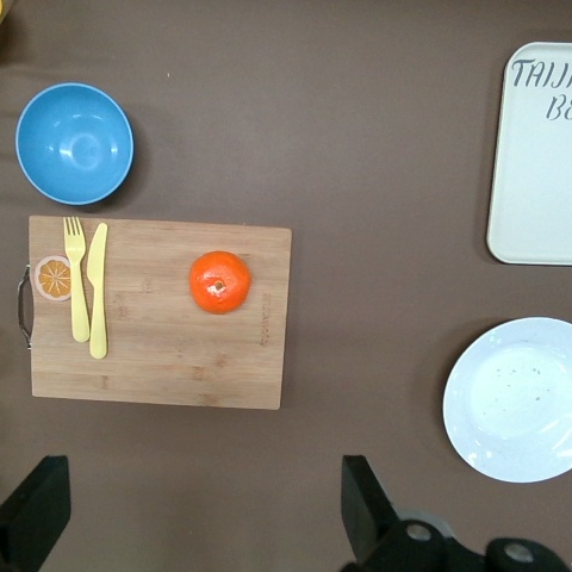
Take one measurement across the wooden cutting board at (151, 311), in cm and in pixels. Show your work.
Physical size ~ 32.4 cm
Edge pixels: (34, 305), (285, 319)
Size in the image = sqrt((285 - 34)**2 + (319 - 305)**2) = 251 px
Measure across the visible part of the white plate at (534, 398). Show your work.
Physical size ~ 22.4 cm
Edge pixels: (527, 318), (527, 482)
Size in the image = 482 - 318 = 164 px
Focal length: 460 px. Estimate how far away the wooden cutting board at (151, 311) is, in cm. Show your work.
Depth = focal length * physical size / size in the image = 460 * 32.4 / 251 = 59.4 cm
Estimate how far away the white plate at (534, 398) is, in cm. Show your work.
Depth = focal length * physical size / size in the image = 460 * 22.4 / 164 = 62.8 cm
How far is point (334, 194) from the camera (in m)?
0.58
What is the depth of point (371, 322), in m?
0.61
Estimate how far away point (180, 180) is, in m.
0.58
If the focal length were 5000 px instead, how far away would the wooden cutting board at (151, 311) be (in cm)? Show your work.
Depth = focal length * physical size / size in the image = 5000 * 32.4 / 251 = 645.4 cm
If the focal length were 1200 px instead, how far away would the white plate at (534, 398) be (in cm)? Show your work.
Depth = focal length * physical size / size in the image = 1200 * 22.4 / 164 = 163.9 cm
